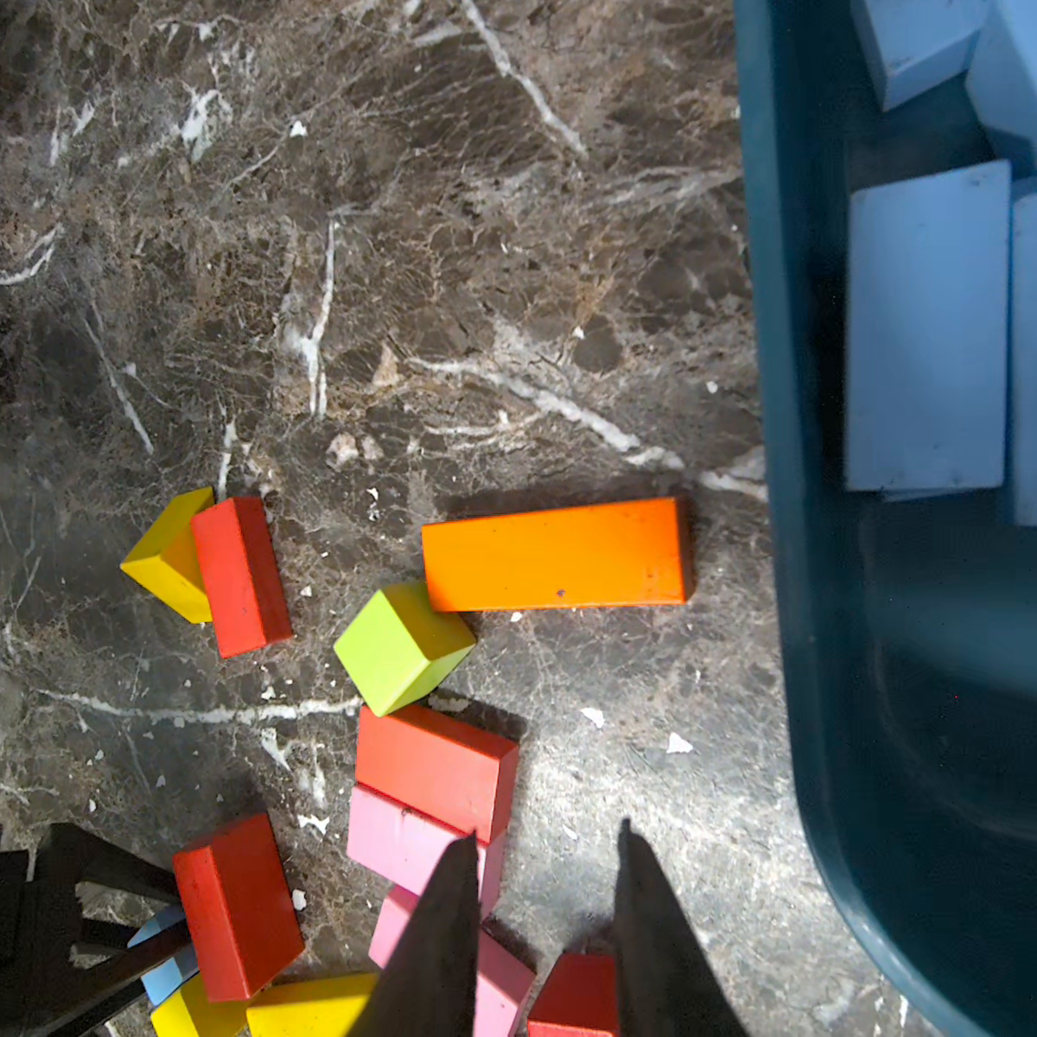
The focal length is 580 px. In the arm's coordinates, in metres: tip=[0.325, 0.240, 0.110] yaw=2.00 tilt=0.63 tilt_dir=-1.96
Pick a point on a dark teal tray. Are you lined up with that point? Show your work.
Dark teal tray: pixel (818, 628)
Going straight down, the gripper lands at: (678, 703)
Error right in the picture ≈ 0.039 m
Error up in the picture ≈ 0.035 m
Picture right, in the arm's axes = (cos(yaw), sin(yaw)) = (cos(2.00), sin(2.00)) = (-0.416, 0.909)
Picture up, in the arm's axes = (-sin(yaw), cos(yaw)) = (-0.909, -0.416)
Move = error right × picture right + error up × picture up = 0.039 × (-0.416, 0.909) + 0.035 × (-0.909, -0.416) = (-0.048, 0.021) m
New position = tip + move = (0.325, 0.240) + (-0.048, 0.021) = (0.277, 0.261) m
Length of the move = √((-0.048)² + 0.021²) = 0.052 m
Lined up (within 0.02 m)? 0.052 ≥ 0.02, so no
